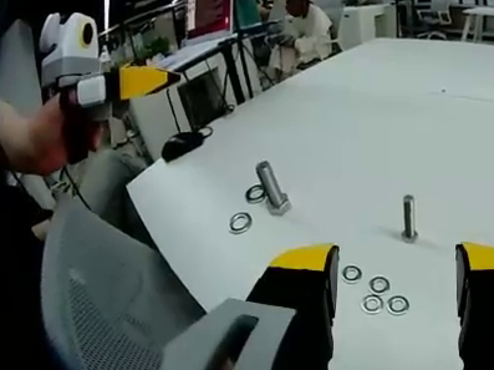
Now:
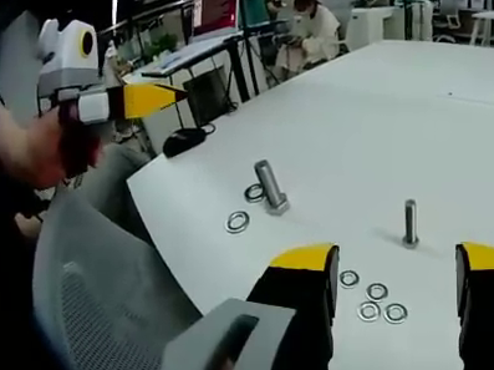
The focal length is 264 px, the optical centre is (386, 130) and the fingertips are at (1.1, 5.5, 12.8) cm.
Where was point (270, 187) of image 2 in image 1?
[271, 188]
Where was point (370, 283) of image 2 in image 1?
[372, 277]
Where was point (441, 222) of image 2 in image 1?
[438, 216]
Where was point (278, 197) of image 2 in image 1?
[279, 197]
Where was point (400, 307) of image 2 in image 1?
[402, 299]
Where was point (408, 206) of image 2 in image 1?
[407, 201]
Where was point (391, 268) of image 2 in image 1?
[392, 262]
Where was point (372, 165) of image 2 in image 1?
[369, 163]
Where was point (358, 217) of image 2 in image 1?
[358, 215]
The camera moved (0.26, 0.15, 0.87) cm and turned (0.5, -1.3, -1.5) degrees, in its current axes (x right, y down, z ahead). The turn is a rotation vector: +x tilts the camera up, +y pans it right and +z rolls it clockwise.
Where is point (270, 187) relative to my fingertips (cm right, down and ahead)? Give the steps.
Match in image 1: (271, 188)
Lens distortion: too large to triangulate
Depth: about 27.9 cm
Right of the camera: about -13.4 cm
Down from the camera: about 6.6 cm
From the fingertips = (right, down, depth) - fingertips = (-13.4, 6.6, 27.9) - (1.1, 5.5, 12.8) = (-14.5, 1.1, 15.1) cm
Between the fingers? no
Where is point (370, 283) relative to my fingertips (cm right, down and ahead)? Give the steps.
Match in image 1: (372, 277)
Lens distortion: too large to triangulate
Depth: about 21.0 cm
Right of the camera: about -1.5 cm
Down from the camera: about 13.9 cm
From the fingertips = (right, down, depth) - fingertips = (-1.5, 13.9, 21.0) - (1.1, 5.5, 12.8) = (-2.6, 8.4, 8.2) cm
Between the fingers? no
